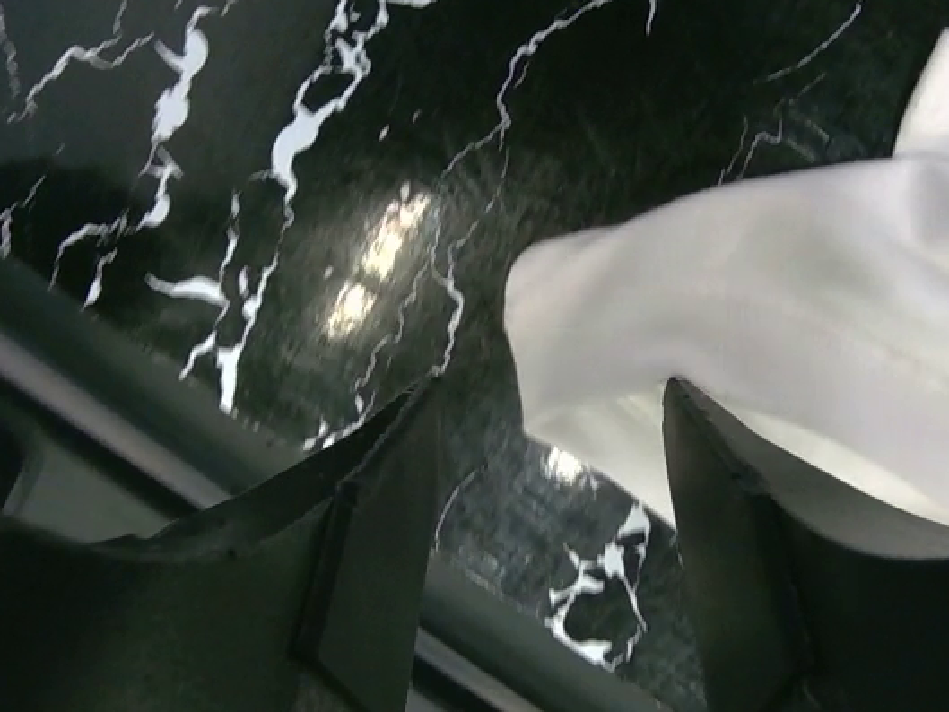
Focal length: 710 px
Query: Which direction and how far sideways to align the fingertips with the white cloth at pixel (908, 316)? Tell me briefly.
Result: Should be 79 millimeters right.
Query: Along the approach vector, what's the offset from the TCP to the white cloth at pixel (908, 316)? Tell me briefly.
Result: Estimated 16 millimeters.
